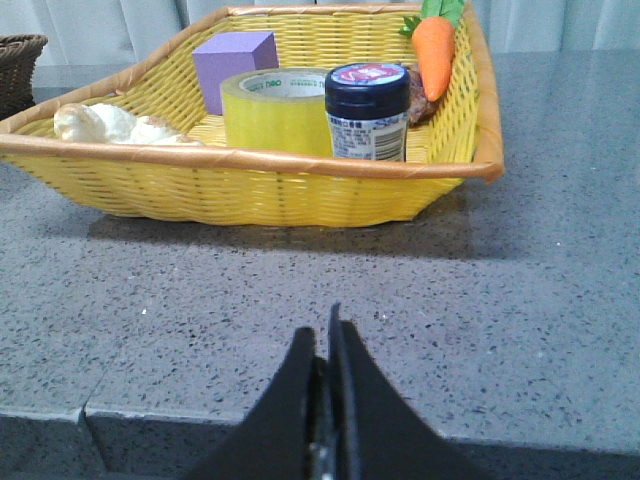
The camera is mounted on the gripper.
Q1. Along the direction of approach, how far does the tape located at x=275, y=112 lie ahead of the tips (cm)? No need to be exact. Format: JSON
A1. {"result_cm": 24}

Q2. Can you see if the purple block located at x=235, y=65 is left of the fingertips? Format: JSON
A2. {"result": true}

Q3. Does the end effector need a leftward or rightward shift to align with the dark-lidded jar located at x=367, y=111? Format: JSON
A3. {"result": "right"}

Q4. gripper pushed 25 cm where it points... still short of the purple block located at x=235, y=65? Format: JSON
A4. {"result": true}

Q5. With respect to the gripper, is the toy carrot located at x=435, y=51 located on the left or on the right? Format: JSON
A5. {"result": "right"}

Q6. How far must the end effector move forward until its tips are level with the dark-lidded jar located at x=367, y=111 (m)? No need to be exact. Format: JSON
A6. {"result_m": 0.17}

